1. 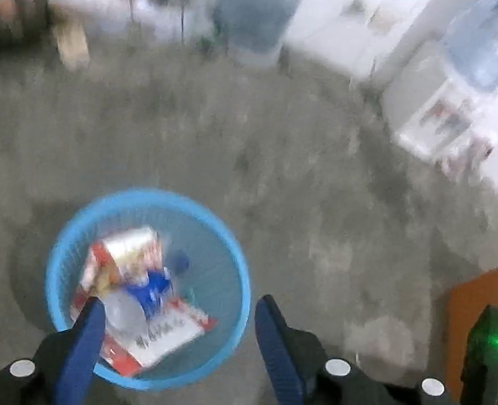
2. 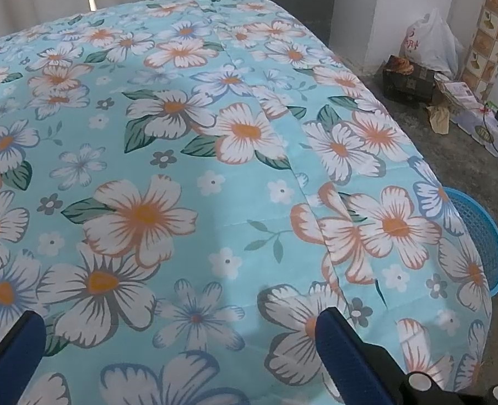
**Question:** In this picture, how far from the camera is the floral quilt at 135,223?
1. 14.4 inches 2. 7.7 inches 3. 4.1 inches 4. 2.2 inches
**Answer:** 2.

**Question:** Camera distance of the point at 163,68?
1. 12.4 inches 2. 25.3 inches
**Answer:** 1.

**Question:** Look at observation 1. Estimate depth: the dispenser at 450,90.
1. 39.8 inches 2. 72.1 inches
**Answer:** 1.

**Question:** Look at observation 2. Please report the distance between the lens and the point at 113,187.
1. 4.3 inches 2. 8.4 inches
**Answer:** 2.

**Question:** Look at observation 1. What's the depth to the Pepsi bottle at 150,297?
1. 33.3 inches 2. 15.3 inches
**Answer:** 2.

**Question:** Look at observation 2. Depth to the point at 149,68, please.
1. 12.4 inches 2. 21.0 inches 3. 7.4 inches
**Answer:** 1.

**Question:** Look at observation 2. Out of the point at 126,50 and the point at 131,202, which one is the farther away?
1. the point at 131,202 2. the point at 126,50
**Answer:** 2.

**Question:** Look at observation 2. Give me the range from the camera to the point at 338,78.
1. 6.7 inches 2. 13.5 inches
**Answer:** 2.

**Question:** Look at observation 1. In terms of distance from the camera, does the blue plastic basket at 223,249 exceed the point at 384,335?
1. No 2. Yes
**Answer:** 1.

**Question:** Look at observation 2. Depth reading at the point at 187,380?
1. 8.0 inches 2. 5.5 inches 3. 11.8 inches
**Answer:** 2.

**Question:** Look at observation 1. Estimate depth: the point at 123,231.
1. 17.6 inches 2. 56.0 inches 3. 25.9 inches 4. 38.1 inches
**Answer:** 1.

